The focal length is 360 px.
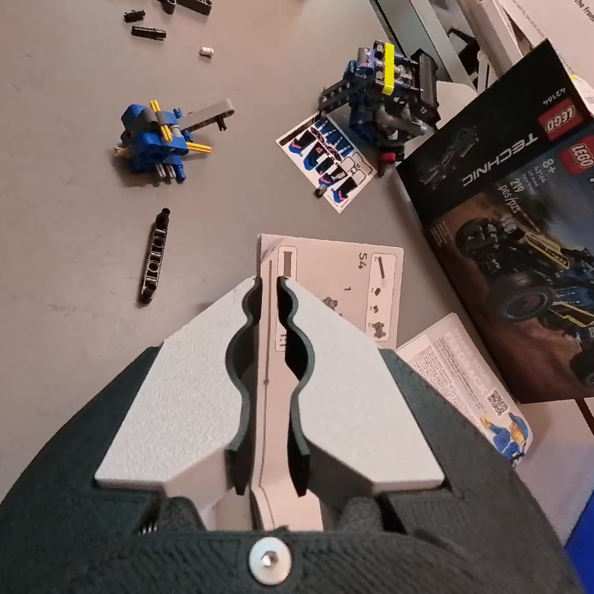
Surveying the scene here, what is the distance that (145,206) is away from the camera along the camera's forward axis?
21.3cm

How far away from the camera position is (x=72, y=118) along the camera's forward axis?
0.679 ft

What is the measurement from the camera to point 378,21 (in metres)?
0.48

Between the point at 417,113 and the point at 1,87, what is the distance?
0.29 meters

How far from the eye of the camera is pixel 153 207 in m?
0.22

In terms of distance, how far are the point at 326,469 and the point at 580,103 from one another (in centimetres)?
31.3

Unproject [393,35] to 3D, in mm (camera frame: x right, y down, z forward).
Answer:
(121, -340, 493)

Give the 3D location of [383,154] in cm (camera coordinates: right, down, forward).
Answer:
(8.1, -13.7, 36.1)

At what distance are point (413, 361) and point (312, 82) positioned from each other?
0.28 m

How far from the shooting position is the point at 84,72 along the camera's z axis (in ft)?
0.73

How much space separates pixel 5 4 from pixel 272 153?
185 mm

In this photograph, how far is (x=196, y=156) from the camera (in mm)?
248

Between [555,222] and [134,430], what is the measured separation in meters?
0.33

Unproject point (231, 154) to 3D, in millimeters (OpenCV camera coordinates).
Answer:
(-50, -105, 267)

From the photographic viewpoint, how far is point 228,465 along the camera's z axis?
6.9cm

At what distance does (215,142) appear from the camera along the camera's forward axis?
10.26 inches

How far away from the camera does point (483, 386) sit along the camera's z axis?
322mm
